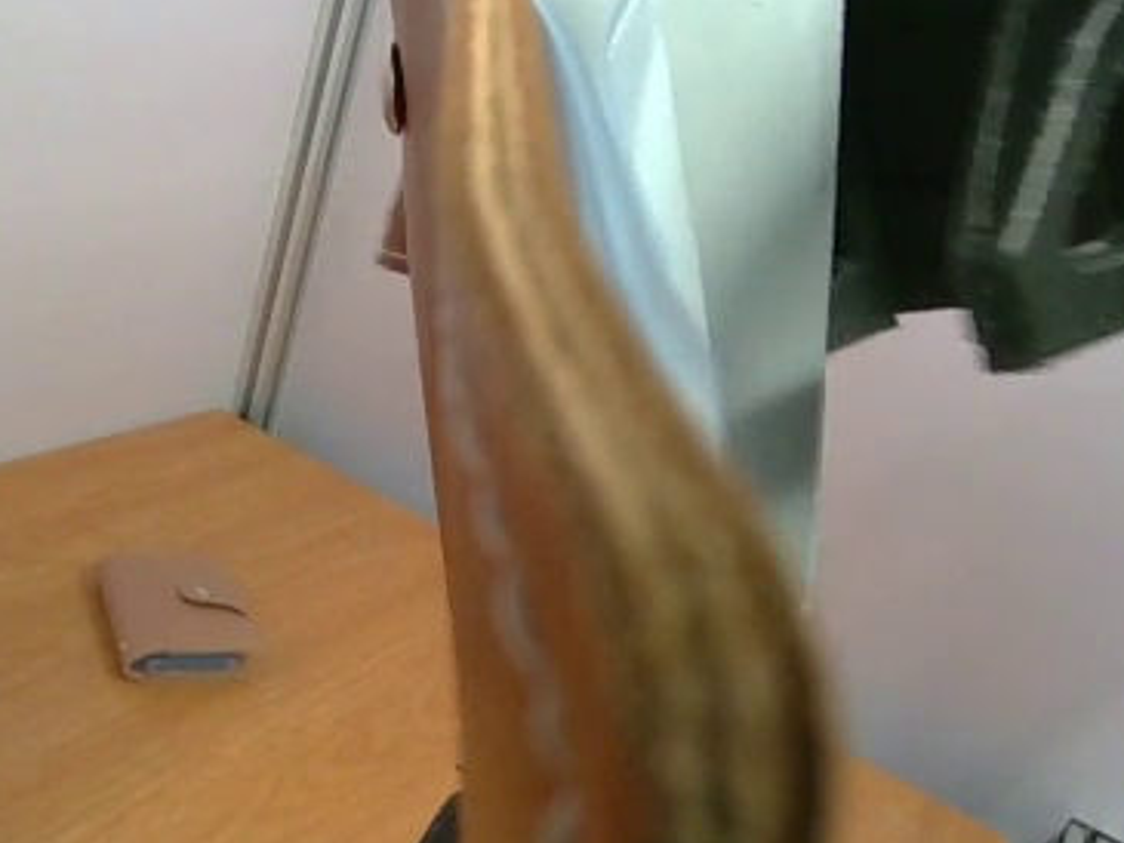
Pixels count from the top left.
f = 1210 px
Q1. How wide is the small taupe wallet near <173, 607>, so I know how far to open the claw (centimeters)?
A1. Roughly 8 centimeters

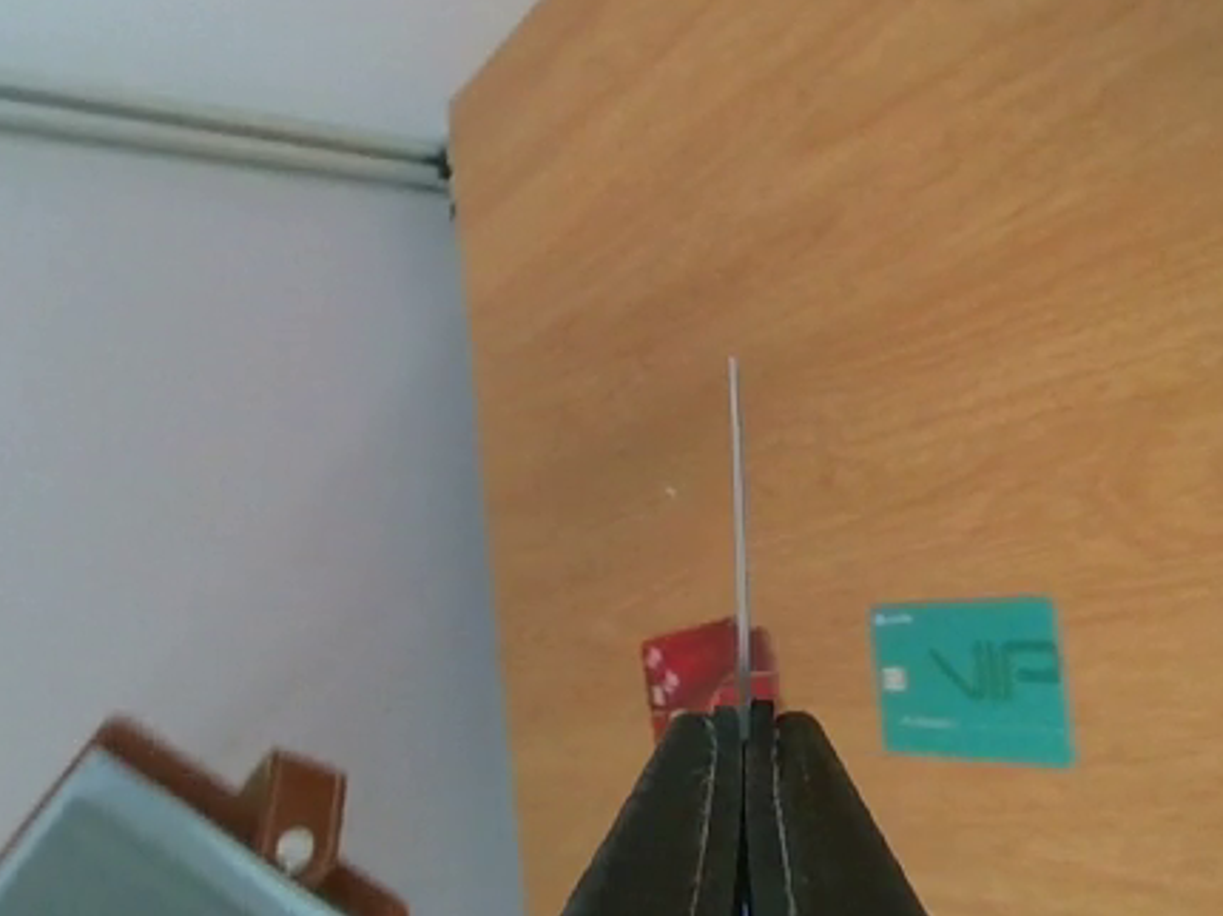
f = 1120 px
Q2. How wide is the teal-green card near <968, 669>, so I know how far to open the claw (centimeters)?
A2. Roughly 5 centimeters

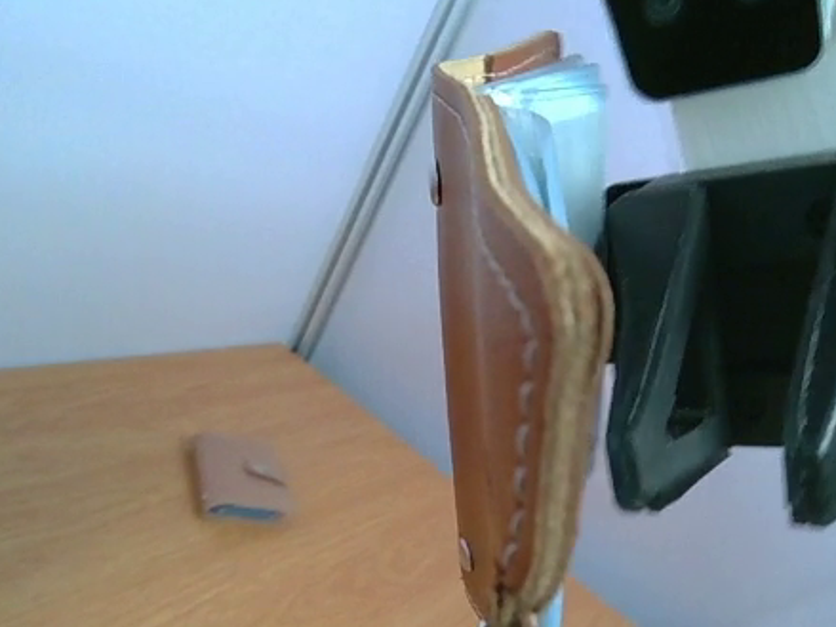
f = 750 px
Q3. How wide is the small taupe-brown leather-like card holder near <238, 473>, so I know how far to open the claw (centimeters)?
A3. Roughly 8 centimeters

